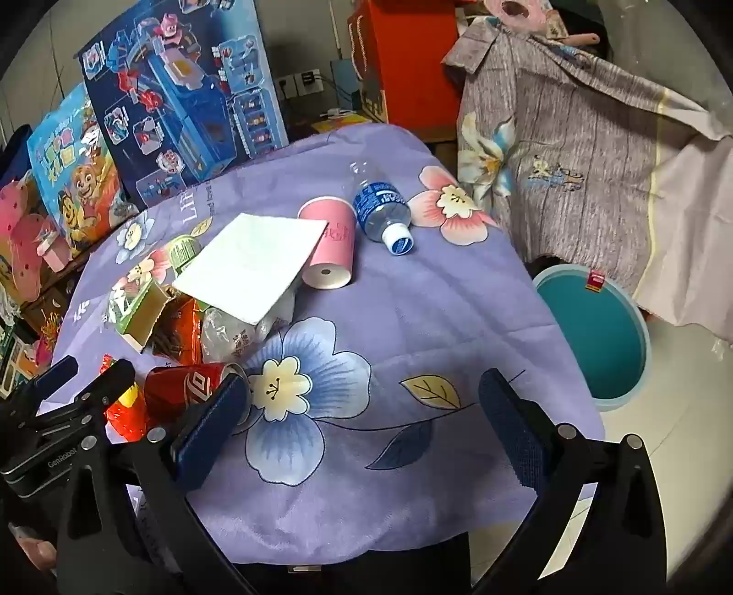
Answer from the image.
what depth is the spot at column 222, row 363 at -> Looks like 21.5 cm.
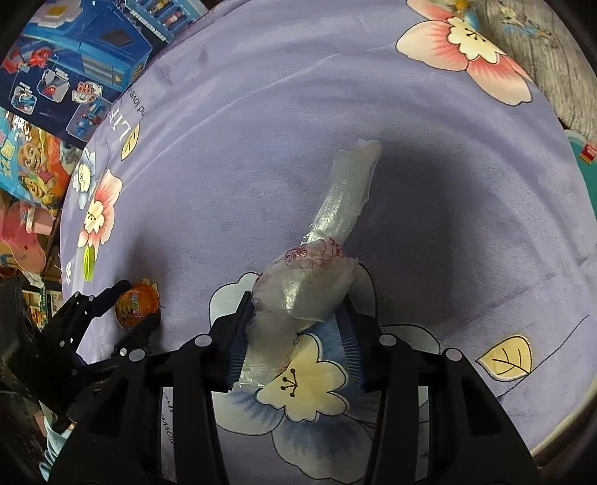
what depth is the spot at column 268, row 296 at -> Looks like 9.9 cm.
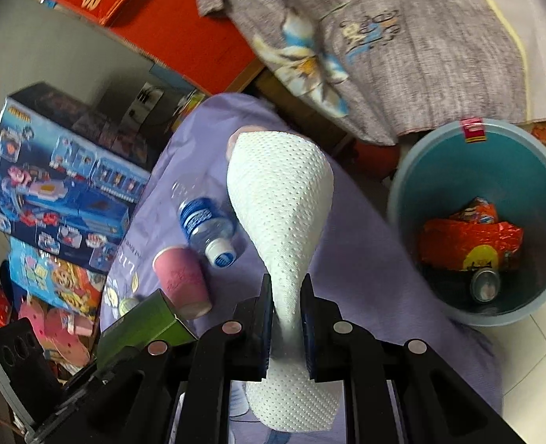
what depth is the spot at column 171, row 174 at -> Looks like 49.9 cm.
